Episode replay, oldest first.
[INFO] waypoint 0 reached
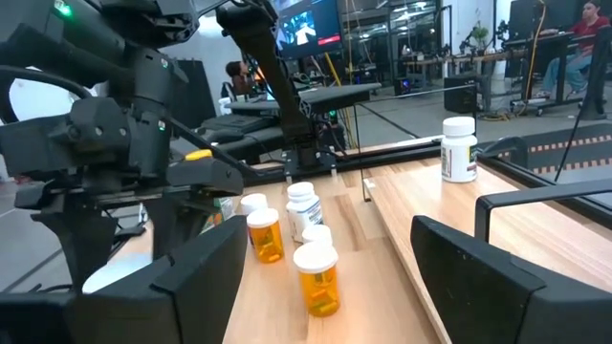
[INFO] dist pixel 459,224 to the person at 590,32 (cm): 435
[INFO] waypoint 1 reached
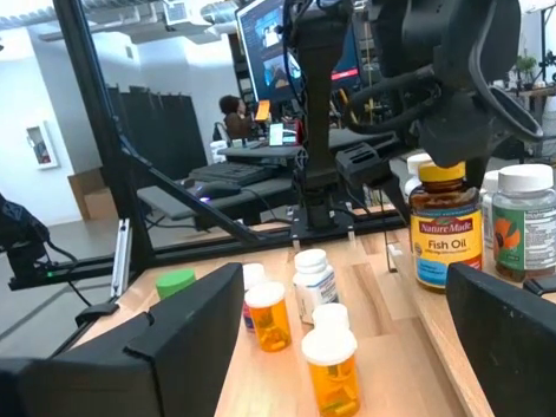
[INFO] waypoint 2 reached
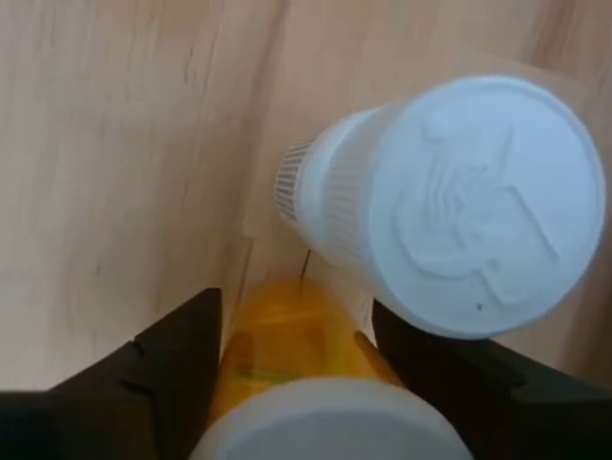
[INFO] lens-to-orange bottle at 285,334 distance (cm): 9
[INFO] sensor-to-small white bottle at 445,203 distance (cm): 5
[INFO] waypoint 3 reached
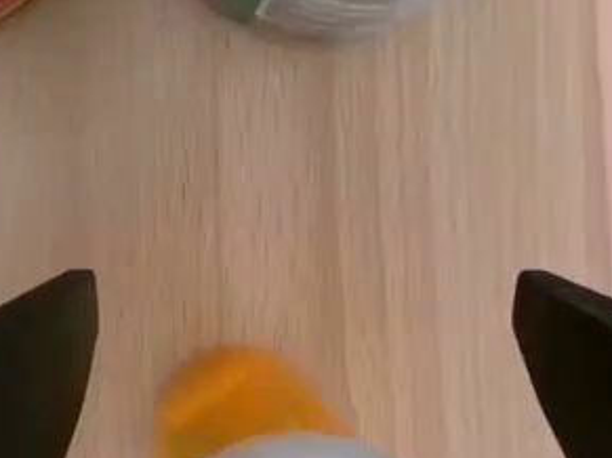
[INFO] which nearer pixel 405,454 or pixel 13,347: pixel 13,347
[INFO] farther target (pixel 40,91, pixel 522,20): pixel 522,20
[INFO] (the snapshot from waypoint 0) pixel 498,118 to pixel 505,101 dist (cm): 22
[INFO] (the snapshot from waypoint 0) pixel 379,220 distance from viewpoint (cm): 50
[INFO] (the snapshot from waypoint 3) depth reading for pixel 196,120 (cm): 15
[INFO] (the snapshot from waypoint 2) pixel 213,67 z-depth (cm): 11
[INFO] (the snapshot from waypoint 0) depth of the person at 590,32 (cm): 327
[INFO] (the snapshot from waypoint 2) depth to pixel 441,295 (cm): 5
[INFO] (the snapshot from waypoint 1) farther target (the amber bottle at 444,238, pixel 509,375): amber bottle at 444,238
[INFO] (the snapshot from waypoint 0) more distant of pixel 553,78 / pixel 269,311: pixel 553,78
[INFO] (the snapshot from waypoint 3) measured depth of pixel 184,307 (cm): 15
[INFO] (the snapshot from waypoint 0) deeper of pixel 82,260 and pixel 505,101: pixel 505,101
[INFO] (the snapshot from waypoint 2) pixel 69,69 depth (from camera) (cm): 10
